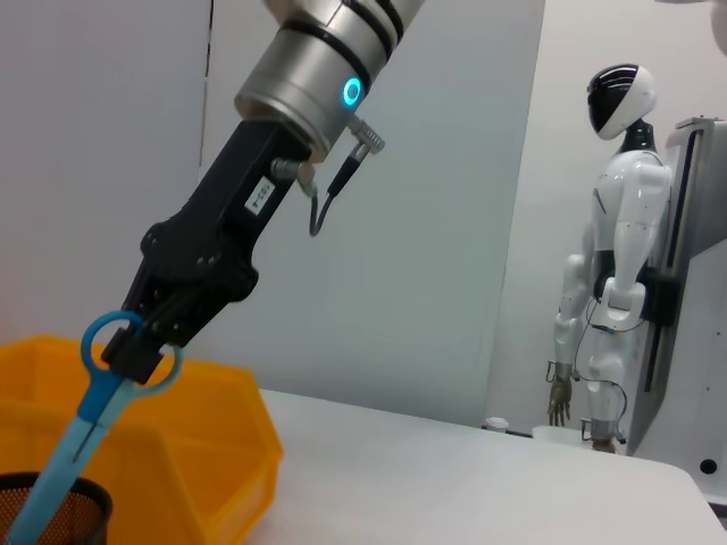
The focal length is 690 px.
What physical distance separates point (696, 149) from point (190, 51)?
1.62 meters

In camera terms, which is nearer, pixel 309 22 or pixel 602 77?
pixel 309 22

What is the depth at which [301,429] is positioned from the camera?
29.77 inches

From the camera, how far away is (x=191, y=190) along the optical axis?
87.9cm

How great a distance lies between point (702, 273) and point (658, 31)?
1163 mm

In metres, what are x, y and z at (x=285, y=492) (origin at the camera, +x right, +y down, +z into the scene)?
(-0.062, 0.189, 0.606)

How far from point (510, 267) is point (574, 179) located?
1.365 feet

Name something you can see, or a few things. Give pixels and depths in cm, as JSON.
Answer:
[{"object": "scissors", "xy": [81, 430], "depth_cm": 34.2}]

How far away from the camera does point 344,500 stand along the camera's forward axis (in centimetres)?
60.2

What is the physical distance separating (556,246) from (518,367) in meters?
0.51

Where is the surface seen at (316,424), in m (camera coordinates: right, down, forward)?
(-0.045, 0.167, 0.777)

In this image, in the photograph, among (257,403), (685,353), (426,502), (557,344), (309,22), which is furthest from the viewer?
(557,344)

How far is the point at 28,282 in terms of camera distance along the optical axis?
2.711ft

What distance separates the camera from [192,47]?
83.1cm

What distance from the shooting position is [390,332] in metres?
0.89

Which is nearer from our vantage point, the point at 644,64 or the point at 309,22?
the point at 309,22

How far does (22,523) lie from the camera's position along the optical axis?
338 millimetres

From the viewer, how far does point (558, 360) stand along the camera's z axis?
253.4 centimetres
